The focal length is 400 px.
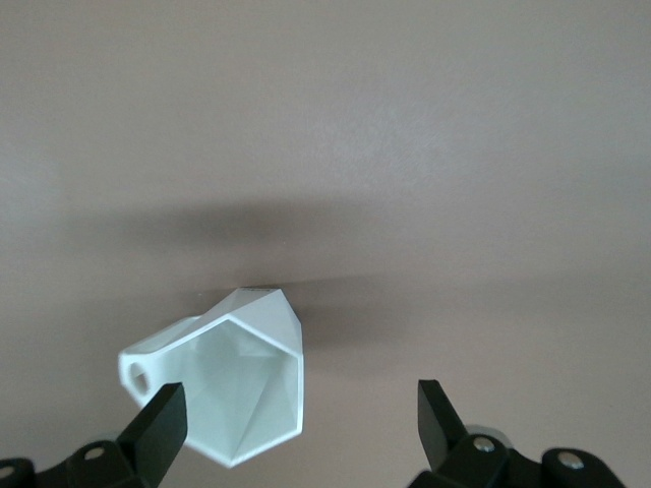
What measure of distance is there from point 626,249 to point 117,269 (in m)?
0.38

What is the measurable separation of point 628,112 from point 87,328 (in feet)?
1.40

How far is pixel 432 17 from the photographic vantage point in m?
0.26

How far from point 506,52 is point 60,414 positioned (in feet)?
1.41

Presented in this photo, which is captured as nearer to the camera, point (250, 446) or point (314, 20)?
point (250, 446)

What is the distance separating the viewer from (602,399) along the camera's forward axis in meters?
0.31

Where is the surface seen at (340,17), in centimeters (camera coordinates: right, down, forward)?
(0.8, -15.4, 26.4)

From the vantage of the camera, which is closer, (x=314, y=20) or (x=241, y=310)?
(x=241, y=310)

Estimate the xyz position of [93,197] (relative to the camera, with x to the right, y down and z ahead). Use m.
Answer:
(-0.170, -0.035, 0.283)

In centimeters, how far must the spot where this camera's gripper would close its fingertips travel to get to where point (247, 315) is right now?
6.3

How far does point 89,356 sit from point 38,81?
0.664 ft

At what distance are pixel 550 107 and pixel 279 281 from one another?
23.0cm

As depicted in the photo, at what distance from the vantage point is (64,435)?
31.3 centimetres

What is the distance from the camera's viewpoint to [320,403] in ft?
1.02

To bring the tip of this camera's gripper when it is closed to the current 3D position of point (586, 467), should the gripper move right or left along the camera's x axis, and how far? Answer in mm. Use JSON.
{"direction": "right", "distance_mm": 72}

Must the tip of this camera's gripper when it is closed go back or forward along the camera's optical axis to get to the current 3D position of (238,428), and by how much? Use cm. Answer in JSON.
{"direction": "forward", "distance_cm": 6.6}

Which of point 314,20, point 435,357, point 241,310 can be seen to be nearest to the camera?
point 241,310

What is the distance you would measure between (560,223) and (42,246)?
0.38 meters

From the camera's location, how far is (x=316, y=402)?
0.31m

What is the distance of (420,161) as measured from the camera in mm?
280

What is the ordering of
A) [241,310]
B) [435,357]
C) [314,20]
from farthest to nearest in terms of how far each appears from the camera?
[435,357]
[314,20]
[241,310]

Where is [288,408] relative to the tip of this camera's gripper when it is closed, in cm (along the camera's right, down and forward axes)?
(-1.3, 3.8, 7.3)

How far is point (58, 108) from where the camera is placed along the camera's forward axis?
0.27m

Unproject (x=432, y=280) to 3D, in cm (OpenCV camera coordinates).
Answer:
(7.8, 2.6, 29.4)

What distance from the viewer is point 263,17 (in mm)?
264

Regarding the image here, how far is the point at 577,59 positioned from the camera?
0.883ft

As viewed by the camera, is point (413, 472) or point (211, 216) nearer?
point (211, 216)
